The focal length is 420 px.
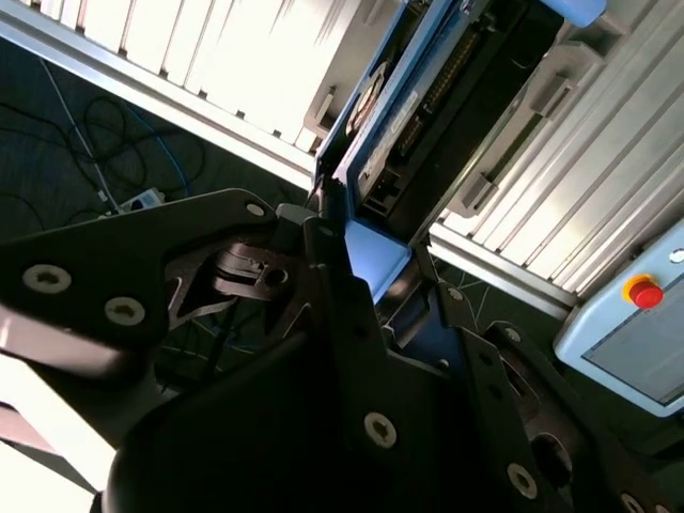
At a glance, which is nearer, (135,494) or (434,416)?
(135,494)

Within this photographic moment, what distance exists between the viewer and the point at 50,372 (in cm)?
6.3

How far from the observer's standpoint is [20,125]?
123.5 centimetres

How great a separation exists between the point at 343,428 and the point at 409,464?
0.011m

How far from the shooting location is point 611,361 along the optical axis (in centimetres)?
51.1

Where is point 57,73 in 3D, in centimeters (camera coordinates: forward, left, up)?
(116.8, 79.0, 50.6)

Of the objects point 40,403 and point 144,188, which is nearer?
point 40,403

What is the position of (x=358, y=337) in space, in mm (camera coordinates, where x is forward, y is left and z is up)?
(82, -4, -16)

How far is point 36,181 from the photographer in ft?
4.301

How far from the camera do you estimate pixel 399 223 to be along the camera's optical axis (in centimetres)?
13.8

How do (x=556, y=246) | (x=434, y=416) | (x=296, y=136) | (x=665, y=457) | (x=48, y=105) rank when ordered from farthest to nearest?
1. (x=665, y=457)
2. (x=48, y=105)
3. (x=556, y=246)
4. (x=296, y=136)
5. (x=434, y=416)

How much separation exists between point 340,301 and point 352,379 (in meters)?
0.020

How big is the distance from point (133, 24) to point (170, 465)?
0.433 m

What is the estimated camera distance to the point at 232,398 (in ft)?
0.218

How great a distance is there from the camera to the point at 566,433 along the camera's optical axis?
0.098 m

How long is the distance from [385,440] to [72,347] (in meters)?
0.049

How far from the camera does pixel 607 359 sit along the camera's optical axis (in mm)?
509

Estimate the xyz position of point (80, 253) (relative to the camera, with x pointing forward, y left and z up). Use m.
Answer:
(0.073, 0.045, 0.000)

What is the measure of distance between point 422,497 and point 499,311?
1.609 m

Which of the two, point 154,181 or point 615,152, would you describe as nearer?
point 615,152

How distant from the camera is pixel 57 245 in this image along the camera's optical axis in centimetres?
7.2

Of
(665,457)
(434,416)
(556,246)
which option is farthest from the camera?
(665,457)

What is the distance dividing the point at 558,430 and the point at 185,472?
8.6 centimetres
